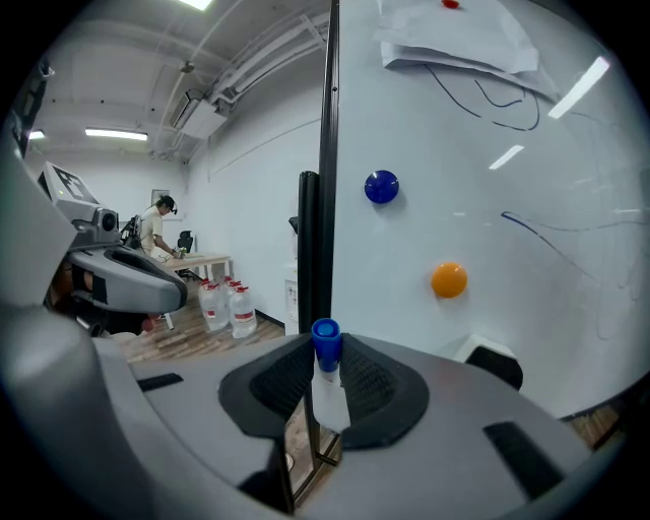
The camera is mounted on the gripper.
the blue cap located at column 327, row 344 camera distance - 3.7 in
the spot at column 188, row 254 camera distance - 79.1 in
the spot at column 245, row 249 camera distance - 70.3 in
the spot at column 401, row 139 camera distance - 4.3 in
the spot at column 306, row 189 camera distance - 6.0 in
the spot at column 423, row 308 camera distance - 4.8 in
